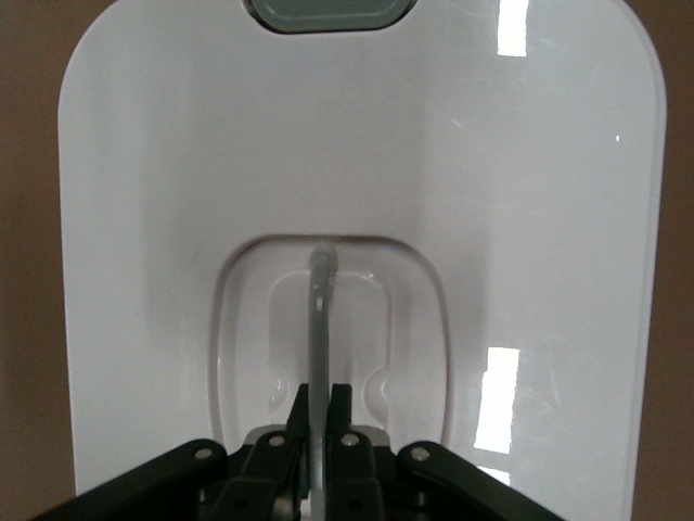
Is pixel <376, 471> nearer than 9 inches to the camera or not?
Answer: yes
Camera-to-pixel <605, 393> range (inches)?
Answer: Approximately 6.2 inches.
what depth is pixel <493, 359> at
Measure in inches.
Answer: About 6.4 inches from the camera.
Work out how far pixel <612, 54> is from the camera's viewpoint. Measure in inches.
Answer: 5.5 inches or so.
